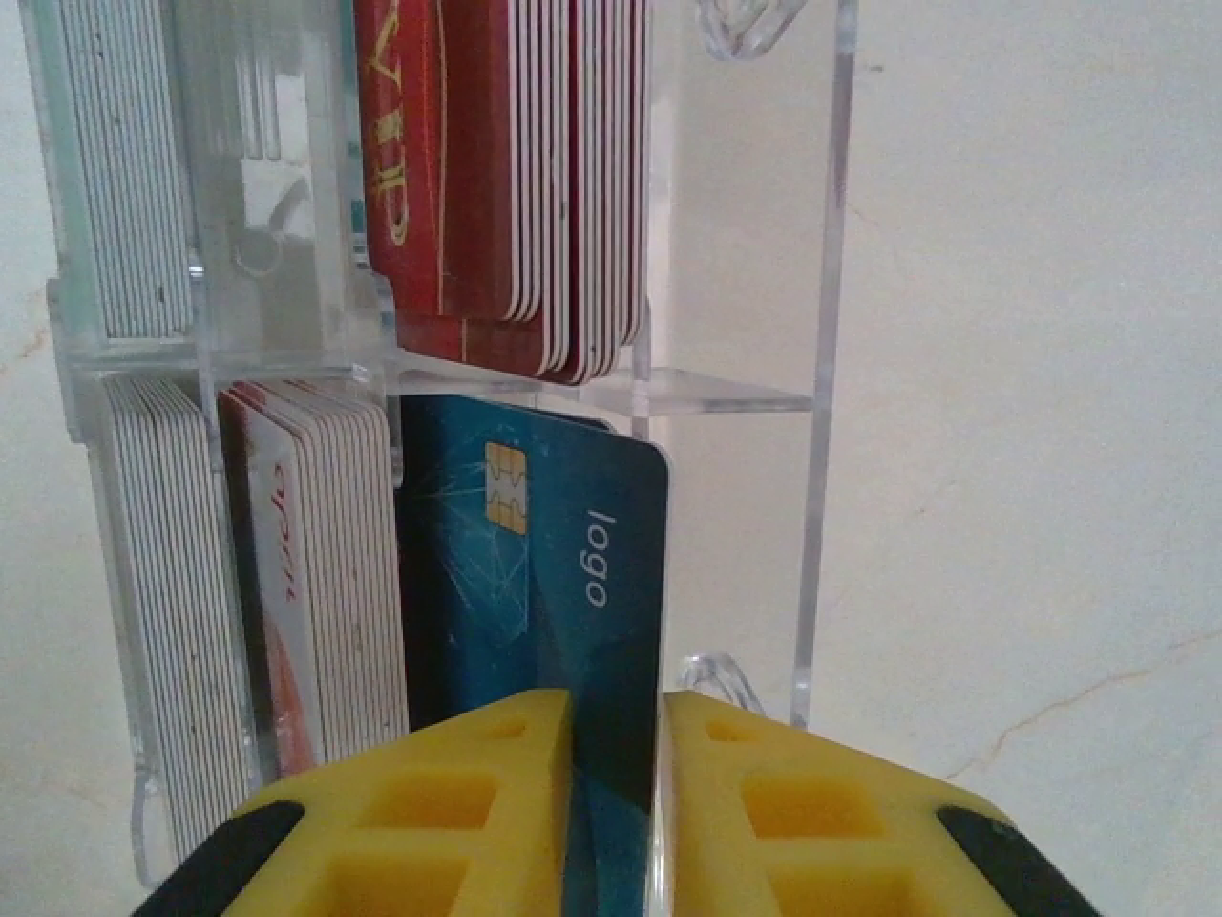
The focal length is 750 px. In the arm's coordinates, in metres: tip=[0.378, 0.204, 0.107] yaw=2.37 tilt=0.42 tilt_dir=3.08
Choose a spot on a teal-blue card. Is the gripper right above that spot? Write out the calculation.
Teal-blue card: pixel (545, 554)
Spot straight below the gripper: (618, 726)
Gap right in the picture ≈ -0.010 m
Gap up in the picture ≈ 0.024 m
Picture right, in the arm's axes = (cos(yaw), sin(yaw)) = (cos(2.37), sin(2.37)) = (-0.717, 0.697)
Picture up, in the arm's axes = (-sin(yaw), cos(yaw)) = (-0.697, -0.717)
Move = gap right · picture right + gap up · picture up = -0.010 · (-0.717, 0.697) + 0.024 · (-0.697, -0.717) = (-0.010, -0.024) m
Target = tip + move = (0.378, 0.204) + (-0.010, -0.024) = (0.368, 0.180) m
Length of the move = √((-0.010)² + (-0.024)²) = 0.026 m
Lined up (within 0.02 m)? 0.026 ≥ 0.02, so no
